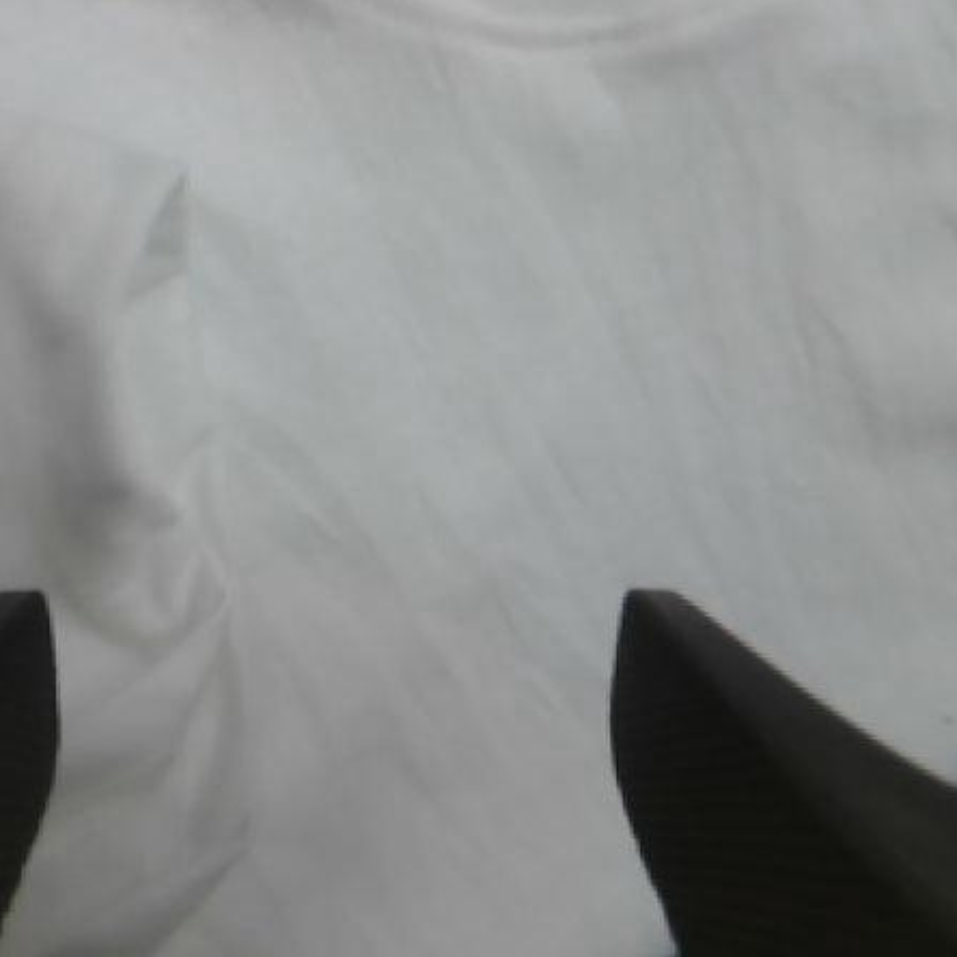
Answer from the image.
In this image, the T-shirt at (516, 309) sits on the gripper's right.
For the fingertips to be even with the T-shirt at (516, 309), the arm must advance 3.1 inches.
